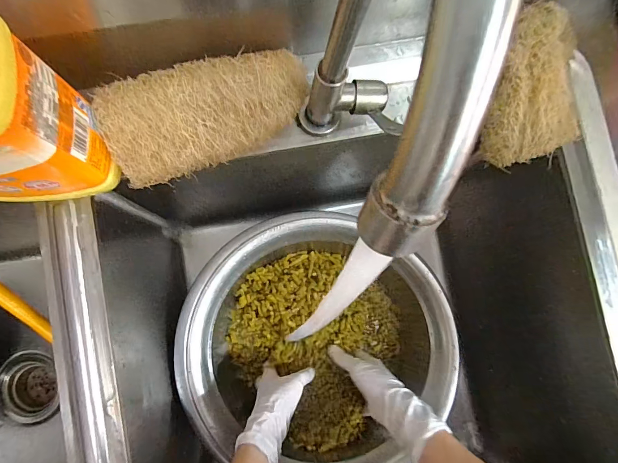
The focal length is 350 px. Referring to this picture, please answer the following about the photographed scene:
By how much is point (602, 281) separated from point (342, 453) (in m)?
0.382

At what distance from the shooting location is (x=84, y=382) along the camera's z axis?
0.922 ft

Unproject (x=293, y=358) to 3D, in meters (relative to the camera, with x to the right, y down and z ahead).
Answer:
(-0.025, 0.189, 0.506)

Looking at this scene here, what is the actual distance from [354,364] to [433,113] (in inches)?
17.08

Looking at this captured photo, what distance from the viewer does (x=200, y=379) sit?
44.3cm

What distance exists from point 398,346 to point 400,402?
0.139 m

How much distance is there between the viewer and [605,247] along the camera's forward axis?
35.1 centimetres

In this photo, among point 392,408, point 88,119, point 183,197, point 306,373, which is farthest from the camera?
point 183,197

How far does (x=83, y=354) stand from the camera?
28.4cm

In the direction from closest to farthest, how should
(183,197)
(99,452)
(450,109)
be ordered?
(450,109) → (99,452) → (183,197)

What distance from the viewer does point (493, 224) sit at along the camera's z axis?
54.8cm

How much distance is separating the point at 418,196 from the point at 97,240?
0.307 m

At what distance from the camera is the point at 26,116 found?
0.581 feet

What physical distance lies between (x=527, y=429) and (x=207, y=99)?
1.849ft

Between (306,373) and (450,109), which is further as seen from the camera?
(306,373)

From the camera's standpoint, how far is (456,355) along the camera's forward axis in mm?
480

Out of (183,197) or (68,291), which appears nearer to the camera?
(68,291)

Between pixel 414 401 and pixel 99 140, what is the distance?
41.5 centimetres

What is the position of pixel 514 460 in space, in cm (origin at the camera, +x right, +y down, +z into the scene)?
(28.4, 32.1, 49.4)

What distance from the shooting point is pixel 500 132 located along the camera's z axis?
0.345m

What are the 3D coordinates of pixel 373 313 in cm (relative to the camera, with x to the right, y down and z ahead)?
(9.9, 13.3, 56.0)

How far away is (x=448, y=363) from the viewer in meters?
0.484
